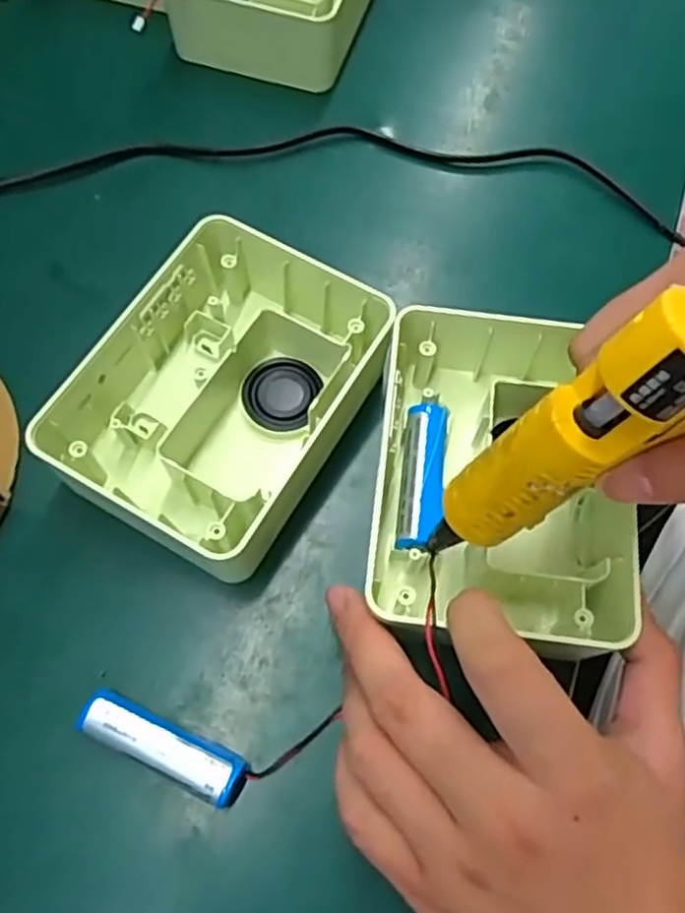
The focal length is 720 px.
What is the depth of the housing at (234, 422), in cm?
33.0
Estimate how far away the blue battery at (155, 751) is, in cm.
28.5
